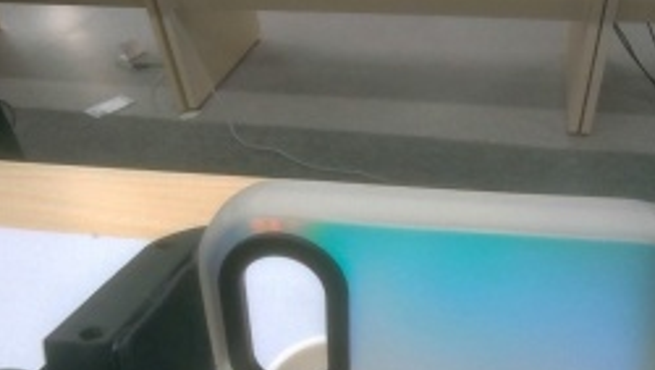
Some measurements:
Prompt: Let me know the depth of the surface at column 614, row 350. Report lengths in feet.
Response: 0.2

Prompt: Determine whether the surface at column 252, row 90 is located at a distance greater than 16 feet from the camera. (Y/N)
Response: N.

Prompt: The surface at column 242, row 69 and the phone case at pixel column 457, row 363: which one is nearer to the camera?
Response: phone case at pixel column 457, row 363

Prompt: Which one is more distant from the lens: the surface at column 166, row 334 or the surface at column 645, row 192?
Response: surface at column 645, row 192

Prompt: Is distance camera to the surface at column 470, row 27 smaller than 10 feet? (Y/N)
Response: Y.

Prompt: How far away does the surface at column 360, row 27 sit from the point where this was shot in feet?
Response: 7.6

